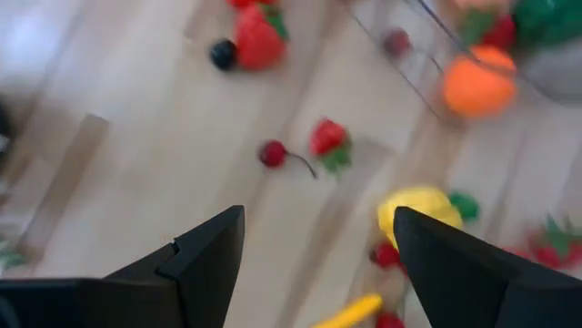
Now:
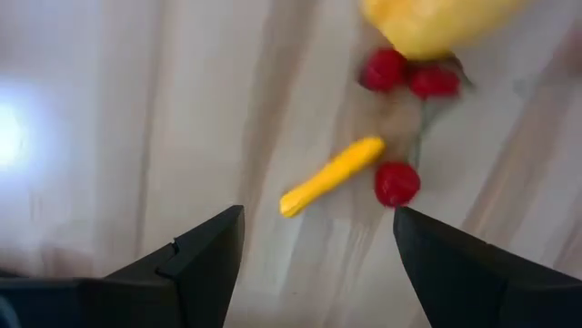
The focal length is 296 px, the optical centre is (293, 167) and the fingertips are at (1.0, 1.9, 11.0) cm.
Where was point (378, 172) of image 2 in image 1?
[379, 321]
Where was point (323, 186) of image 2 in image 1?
[341, 326]
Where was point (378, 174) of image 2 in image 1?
[378, 322]
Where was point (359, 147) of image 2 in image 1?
[366, 300]
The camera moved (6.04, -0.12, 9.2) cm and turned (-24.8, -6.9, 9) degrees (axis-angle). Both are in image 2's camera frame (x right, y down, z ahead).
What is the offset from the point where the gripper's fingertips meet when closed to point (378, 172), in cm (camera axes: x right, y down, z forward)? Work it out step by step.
Match in image 1: (379, 321)
Lens distortion: small
Without the rotation = (379, 321) rotated by (24.8, 6.9, -9) degrees = (420, 168)
Disparity in x = 420 - 378 = 42 px
Pixels from centre = 420 - 293 = 127 px
Depth = (focal length * move right - pixels from centre * move ahead) / disparity = (296 * 6.04 - 127 * 9.2) / 42 = (1787.84 - 1168.4) / 42 = 619.44 / 42 = 14.7 cm
Right of the camera = (x - centre x) * depth / focal length = (378 - 293) * 14.7 / 296 = 4.2 cm
Down from the camera = (y - centre y) * depth / focal length = (172 - 167) * 14.7 / 296 = 0.2 cm
Offset = (right, down, depth) - fingertips = (4.2, 0.2, 14.7) - (1.0, 1.9, 11.0) = (3.2, -1.7, 3.7) cm
Is that point where the fingertips would close? no
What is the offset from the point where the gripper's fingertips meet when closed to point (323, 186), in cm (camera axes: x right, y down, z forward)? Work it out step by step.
Match in image 1: (341, 326)
Lens distortion: small
Without the rotation = (341, 326) rotated by (24.8, 6.9, -9) degrees = (384, 176)
Disparity in x = 384 - 323 = 61 px
Pixels from centre = 384 - 293 = 91 px
Depth = (focal length * move right - pixels from centre * move ahead) / disparity = (296 * 6.04 - 91 * 9.2) / 61 = (1787.84 - 837.2) / 61 = 950.64 / 61 = 15.6 cm
Right of the camera = (x - centre x) * depth / focal length = (323 - 293) * 15.6 / 296 = 1.6 cm
Down from the camera = (y - centre y) * depth / focal length = (186 - 167) * 15.6 / 296 = 1.0 cm
Offset = (right, down, depth) - fingertips = (1.6, 1.0, 15.6) - (1.0, 1.9, 11.0) = (0.6, -0.9, 4.6) cm
Is that point where the fingertips would close? no
